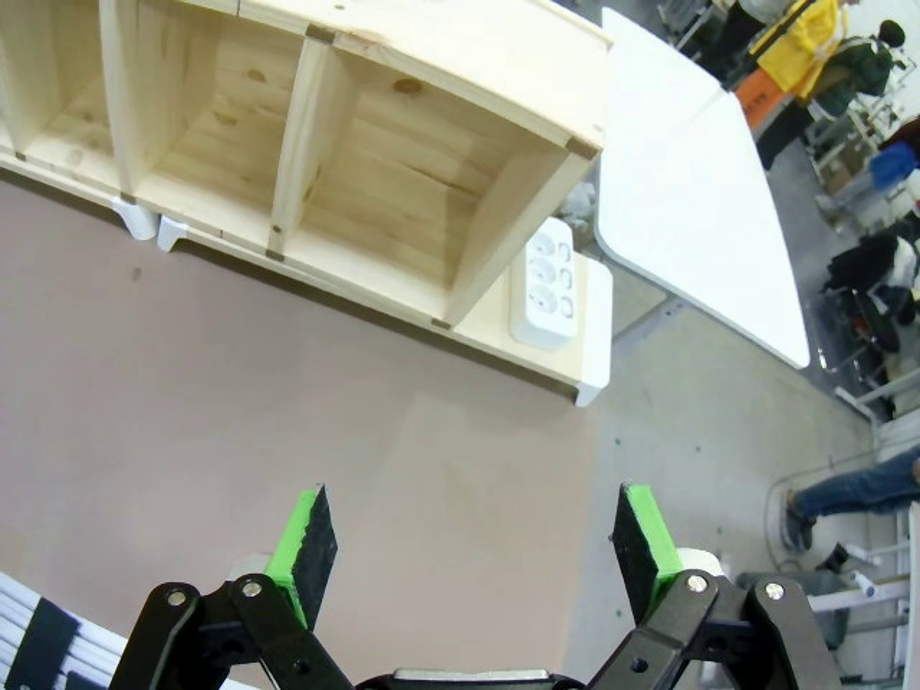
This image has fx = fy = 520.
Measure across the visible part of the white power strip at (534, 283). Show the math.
Physical span ≈ 7.7 cm
Edges: (512, 283), (574, 283)
Span in the image = 574 - 512 = 62 px
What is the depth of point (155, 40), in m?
0.350
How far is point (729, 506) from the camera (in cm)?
191.7
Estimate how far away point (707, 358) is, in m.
2.239
